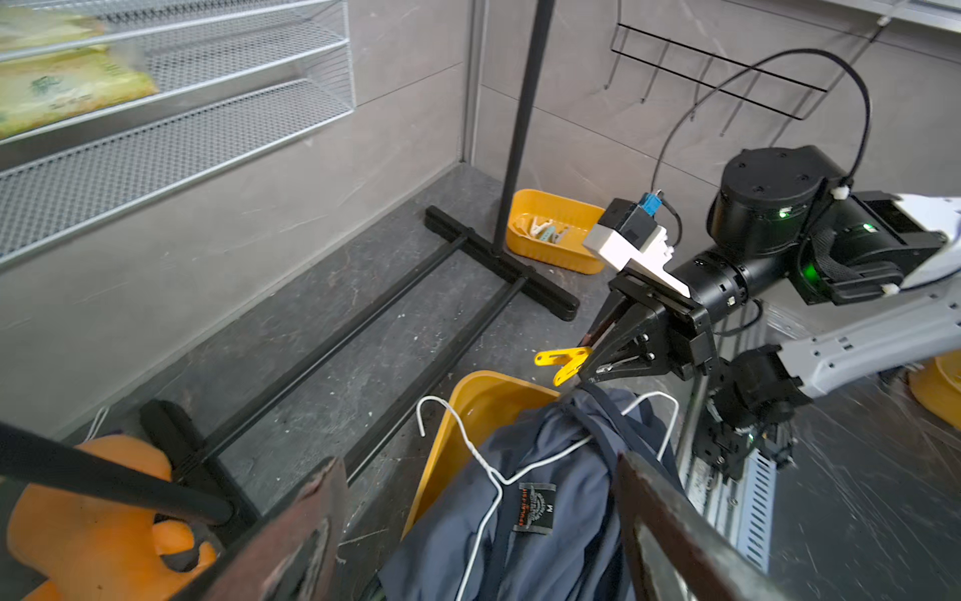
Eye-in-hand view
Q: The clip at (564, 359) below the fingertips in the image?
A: No.
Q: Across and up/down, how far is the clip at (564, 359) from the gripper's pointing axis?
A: 77 mm right, then 105 mm down.
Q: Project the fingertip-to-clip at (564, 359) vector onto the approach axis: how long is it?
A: 183 mm.
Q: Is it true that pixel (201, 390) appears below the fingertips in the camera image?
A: No.
